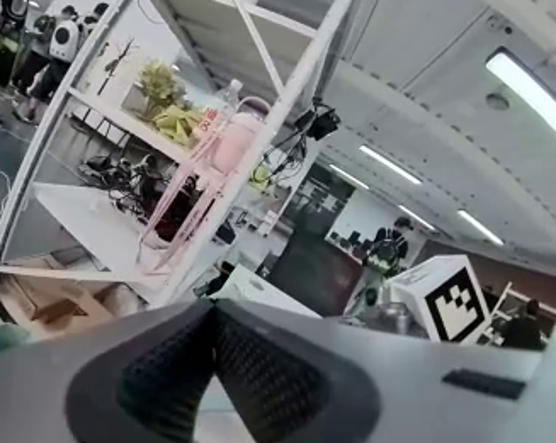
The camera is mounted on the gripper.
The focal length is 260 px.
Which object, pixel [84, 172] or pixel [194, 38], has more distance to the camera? pixel [84, 172]
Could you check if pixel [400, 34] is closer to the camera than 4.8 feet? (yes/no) no
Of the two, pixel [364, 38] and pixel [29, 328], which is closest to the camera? pixel [29, 328]
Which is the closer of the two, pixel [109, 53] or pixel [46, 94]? pixel [46, 94]
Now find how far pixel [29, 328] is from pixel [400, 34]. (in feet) 10.5 feet
